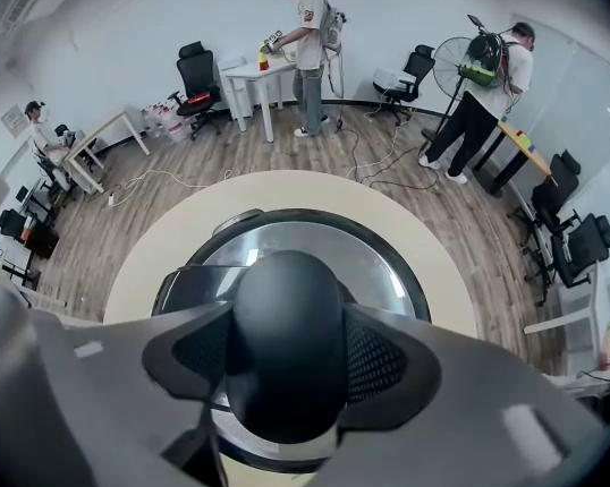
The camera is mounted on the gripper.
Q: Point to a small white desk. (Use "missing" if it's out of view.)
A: x=252, y=77
